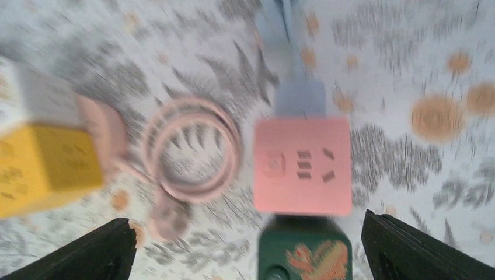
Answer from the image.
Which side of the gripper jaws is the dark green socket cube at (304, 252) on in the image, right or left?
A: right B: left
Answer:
A
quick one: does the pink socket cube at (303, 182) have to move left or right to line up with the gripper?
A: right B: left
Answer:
B
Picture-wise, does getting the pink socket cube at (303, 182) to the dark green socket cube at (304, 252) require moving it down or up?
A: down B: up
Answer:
A
